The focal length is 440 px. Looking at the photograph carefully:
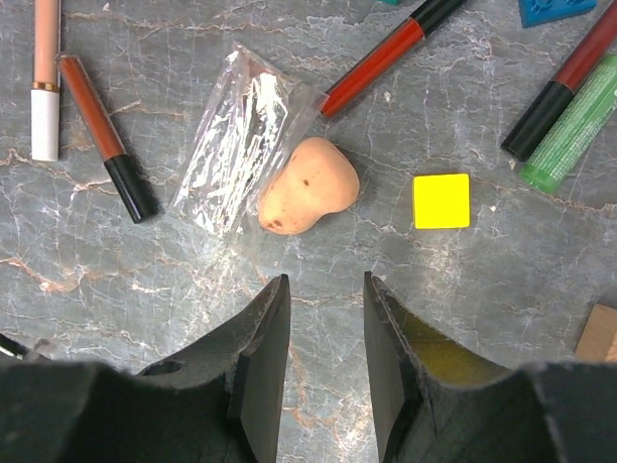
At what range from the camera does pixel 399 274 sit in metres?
0.23

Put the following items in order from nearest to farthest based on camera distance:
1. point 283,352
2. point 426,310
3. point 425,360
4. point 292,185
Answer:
point 425,360 → point 283,352 → point 292,185 → point 426,310

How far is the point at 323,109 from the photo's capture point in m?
0.23

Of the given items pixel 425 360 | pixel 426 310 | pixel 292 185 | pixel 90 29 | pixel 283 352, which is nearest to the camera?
pixel 425 360

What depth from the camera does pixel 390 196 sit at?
9.10 inches

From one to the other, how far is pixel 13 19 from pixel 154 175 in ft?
0.41

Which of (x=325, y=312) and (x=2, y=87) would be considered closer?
(x=325, y=312)

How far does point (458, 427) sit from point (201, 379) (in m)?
0.04

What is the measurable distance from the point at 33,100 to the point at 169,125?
0.08 m

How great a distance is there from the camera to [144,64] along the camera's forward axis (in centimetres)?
25.2

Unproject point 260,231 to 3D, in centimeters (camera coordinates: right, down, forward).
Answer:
(-2.6, 0.0, 24.3)

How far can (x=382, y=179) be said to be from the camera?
9.11 inches

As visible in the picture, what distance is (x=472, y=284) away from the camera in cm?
22.6

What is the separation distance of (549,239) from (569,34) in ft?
0.33

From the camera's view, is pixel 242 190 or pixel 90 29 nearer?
pixel 242 190

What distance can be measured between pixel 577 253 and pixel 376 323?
0.523 ft

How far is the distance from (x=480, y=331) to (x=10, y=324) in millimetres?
286

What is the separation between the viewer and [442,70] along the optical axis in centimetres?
22.1

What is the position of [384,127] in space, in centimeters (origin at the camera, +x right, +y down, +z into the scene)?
(4.1, -5.5, 22.9)

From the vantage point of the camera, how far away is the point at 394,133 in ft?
0.75

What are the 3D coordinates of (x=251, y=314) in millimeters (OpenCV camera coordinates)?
(-14, 20, 107)

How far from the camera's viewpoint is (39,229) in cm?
27.4

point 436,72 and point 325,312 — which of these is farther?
point 325,312
